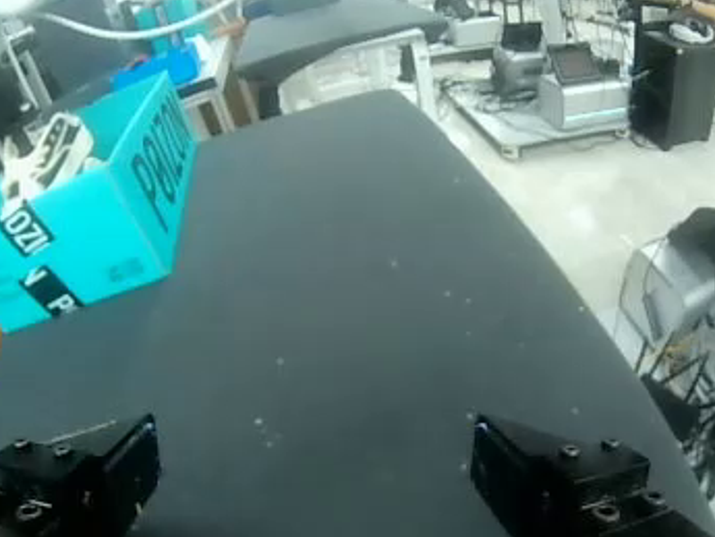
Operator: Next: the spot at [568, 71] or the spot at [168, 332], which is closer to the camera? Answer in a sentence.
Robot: Comparing the spot at [568, 71] and the spot at [168, 332], the smaller distance from the camera belongs to the spot at [168, 332].
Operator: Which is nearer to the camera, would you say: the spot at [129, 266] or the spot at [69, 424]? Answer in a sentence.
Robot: Looking at the spot at [129, 266] and the spot at [69, 424], the camera sits closer to the spot at [69, 424].
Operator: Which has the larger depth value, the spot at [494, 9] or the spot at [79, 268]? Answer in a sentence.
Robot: Of the spot at [494, 9] and the spot at [79, 268], the one farther from the camera is the spot at [494, 9].
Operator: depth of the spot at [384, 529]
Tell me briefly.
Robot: From the lens, the spot at [384, 529] is about 0.243m away.
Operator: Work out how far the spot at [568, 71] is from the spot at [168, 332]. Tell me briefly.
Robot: Straight-line distance, the spot at [568, 71] to the spot at [168, 332]: 1.956m.
